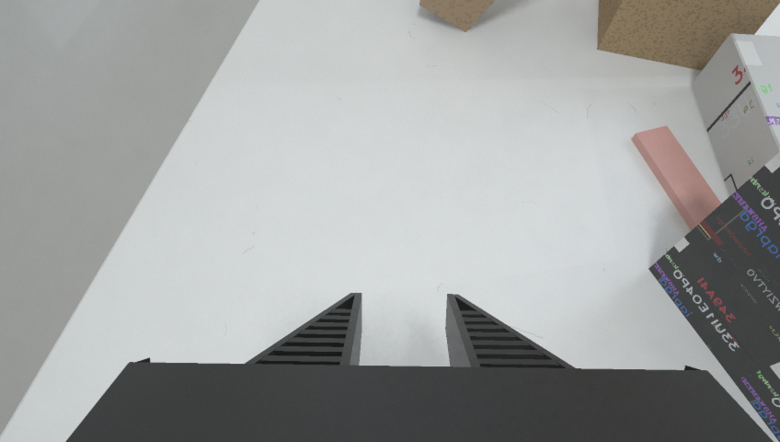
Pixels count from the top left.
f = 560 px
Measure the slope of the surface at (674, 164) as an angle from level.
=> 0°
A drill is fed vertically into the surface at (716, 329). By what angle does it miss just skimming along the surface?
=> 0°
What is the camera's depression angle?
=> 60°
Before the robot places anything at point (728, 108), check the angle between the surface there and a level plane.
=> 90°
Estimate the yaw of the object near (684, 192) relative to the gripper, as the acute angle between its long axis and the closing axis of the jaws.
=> 71°
